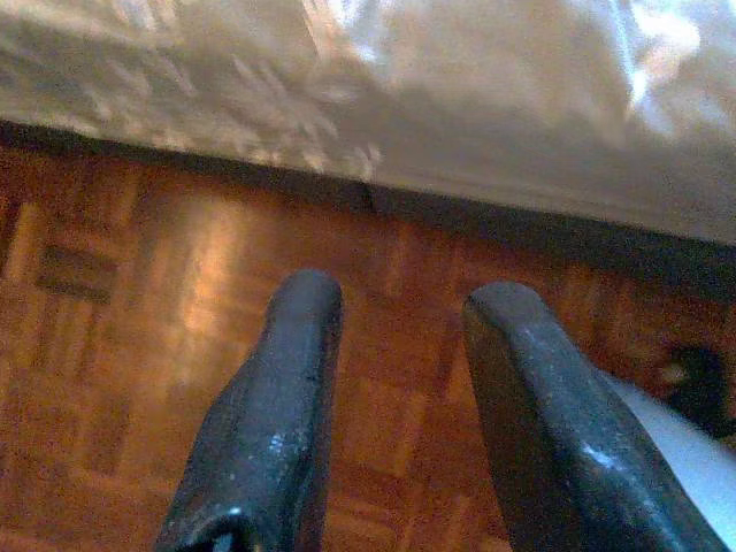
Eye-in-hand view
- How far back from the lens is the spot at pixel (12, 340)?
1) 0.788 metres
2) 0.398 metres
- 1
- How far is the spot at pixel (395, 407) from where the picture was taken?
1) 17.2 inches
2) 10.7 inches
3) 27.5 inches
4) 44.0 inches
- 3
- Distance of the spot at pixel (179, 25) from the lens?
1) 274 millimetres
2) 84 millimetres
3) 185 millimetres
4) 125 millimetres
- 1
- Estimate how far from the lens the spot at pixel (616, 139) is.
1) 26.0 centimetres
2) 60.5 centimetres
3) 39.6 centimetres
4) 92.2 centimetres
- 1
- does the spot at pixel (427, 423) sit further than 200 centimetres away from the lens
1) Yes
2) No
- 2
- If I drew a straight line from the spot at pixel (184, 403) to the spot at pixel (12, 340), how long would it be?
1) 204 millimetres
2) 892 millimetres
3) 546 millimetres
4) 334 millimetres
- 4
